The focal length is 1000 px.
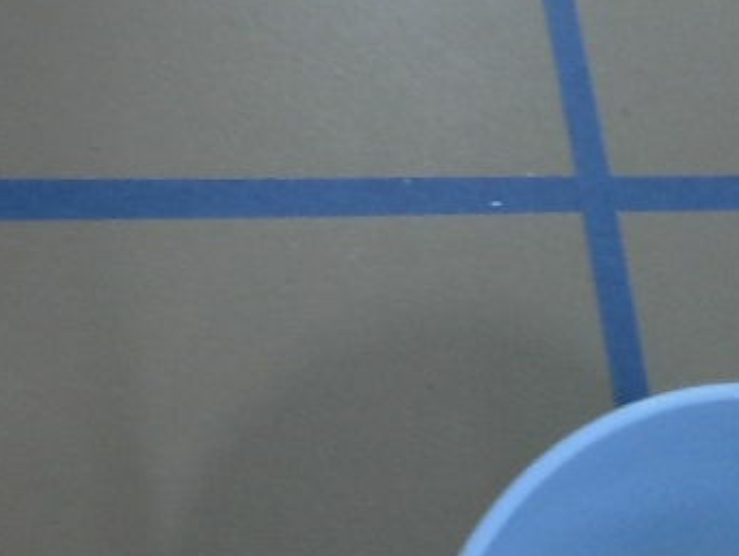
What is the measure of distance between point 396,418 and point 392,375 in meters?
0.01

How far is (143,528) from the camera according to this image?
21.4 centimetres

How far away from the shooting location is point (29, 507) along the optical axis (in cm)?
20.9

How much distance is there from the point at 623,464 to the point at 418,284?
7.3 cm

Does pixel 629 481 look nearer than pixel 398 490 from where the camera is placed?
Yes

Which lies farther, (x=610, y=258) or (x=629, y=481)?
(x=610, y=258)

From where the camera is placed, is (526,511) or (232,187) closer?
(526,511)

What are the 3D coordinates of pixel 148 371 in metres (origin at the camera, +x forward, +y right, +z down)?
(0.224, -0.050, 0.021)

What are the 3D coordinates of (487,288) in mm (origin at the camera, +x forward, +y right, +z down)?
(253, 29, 3)

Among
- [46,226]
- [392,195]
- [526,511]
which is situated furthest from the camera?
[392,195]

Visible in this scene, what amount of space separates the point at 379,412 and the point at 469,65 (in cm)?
9.8

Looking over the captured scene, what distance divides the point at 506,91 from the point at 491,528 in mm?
129

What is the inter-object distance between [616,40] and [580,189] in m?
0.05

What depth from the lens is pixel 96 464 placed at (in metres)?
0.21

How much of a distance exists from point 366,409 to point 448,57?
99mm

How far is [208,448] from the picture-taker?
0.22 metres

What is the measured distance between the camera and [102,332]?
0.733 feet

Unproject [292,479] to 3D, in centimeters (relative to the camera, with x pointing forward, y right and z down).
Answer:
(22.6, -1.7, 4.5)

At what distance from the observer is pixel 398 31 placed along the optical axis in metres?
0.27

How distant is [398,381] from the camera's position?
23.9 centimetres

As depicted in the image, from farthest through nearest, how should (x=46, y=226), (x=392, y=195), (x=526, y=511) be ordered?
(x=392, y=195) → (x=46, y=226) → (x=526, y=511)

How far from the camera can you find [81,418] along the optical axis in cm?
21.7

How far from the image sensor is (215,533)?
0.714 feet
